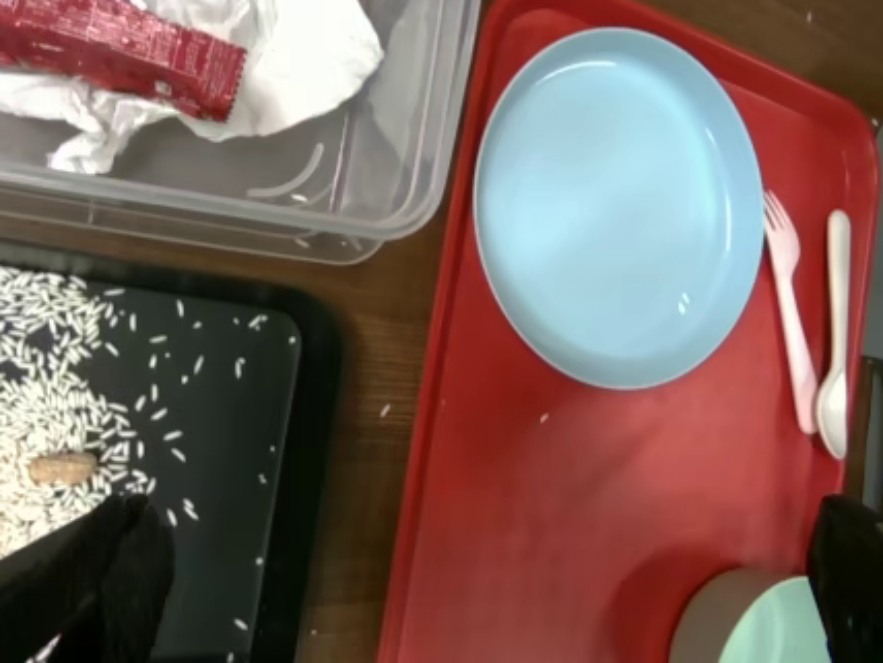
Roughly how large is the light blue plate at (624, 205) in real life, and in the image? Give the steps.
True span: about 18.6 cm
Edges: (618, 27), (618, 389)
Apparent span = 389 - 27 = 362 px
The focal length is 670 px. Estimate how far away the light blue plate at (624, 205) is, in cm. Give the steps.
Distance from the camera = focal length * true span / apparent span = 670 * 18.6 / 362 = 34.4 cm
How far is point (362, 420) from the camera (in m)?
0.307
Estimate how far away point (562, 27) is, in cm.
34.8
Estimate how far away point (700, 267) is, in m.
0.388
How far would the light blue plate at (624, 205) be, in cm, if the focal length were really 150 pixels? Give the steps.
Distance from the camera = focal length * true span / apparent span = 150 * 18.6 / 362 = 7.7 cm
